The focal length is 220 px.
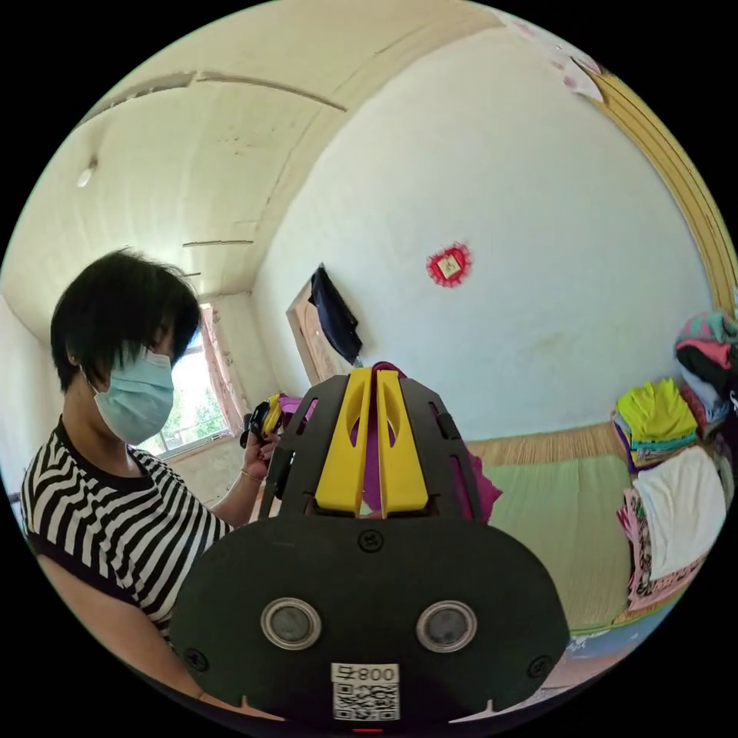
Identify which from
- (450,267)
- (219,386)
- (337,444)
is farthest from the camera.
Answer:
(219,386)

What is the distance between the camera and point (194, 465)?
2.06 meters

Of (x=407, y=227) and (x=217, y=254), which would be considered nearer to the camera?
(x=407, y=227)

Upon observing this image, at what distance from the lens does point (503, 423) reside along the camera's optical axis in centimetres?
102.7

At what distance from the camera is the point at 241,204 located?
137.6cm

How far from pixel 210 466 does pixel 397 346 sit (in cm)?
275.8

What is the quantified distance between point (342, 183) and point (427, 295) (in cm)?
115.6

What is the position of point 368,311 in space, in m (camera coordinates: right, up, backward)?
(-0.017, 0.435, -1.469)

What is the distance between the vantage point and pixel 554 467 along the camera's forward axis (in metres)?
0.62

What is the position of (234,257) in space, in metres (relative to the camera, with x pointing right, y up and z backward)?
(-1.618, 1.375, -2.041)

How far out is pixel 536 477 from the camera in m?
0.64

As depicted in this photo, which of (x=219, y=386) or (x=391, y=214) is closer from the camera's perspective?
(x=391, y=214)

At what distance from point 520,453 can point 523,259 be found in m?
0.90

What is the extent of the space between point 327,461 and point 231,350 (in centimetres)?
321.7

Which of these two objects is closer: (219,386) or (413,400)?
(413,400)

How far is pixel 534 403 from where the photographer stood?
0.89 metres

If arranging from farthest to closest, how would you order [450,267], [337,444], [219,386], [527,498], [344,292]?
[219,386] → [344,292] → [450,267] → [527,498] → [337,444]

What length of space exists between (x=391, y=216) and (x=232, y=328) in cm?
263.3

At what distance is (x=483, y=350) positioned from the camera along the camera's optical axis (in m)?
1.01

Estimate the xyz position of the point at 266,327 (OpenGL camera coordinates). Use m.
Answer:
(-1.468, 0.656, -2.774)

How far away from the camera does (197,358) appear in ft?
7.98

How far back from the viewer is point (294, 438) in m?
0.08

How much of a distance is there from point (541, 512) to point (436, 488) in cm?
79.7
